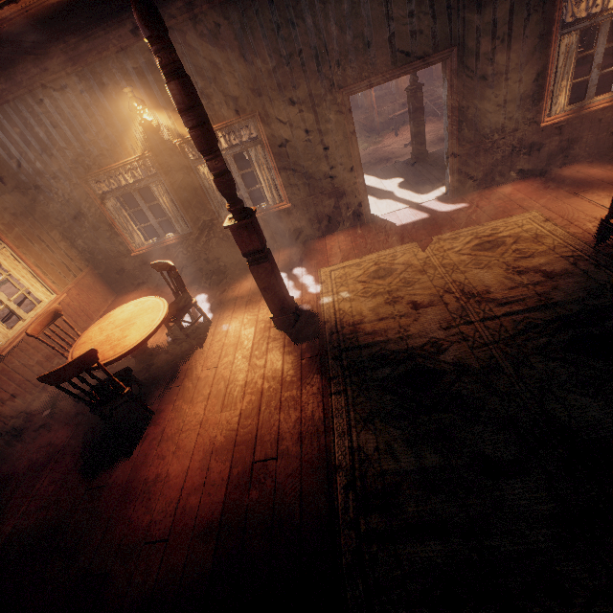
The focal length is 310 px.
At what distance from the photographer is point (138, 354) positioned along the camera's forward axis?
4445mm

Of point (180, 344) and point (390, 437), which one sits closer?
point (390, 437)

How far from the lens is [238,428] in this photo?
11.1ft

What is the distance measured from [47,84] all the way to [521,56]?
7350 millimetres

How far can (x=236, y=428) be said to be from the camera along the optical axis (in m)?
3.38

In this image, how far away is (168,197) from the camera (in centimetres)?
588

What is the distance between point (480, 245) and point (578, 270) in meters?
1.21

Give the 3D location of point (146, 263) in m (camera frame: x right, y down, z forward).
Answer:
(-3.55, -0.94, 6.78)

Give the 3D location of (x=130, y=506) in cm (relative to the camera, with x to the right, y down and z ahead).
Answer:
(-175, 199, 305)

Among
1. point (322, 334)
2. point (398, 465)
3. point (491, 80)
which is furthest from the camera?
point (491, 80)

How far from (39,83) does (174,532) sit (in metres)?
6.53

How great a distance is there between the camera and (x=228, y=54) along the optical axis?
4.62m

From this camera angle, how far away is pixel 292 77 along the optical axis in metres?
4.79

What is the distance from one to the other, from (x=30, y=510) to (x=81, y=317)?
3828 mm

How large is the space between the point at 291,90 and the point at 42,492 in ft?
21.0

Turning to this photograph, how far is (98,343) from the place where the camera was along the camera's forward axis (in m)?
4.12

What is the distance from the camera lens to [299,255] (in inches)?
238

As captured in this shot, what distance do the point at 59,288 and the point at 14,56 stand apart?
3701 millimetres

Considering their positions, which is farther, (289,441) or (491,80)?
(491,80)

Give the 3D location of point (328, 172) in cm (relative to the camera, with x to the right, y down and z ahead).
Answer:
(40, -247, 567)

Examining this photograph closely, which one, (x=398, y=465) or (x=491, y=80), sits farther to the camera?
(x=491, y=80)

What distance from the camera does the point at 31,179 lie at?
570cm

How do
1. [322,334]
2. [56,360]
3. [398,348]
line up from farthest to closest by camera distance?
[56,360]
[322,334]
[398,348]
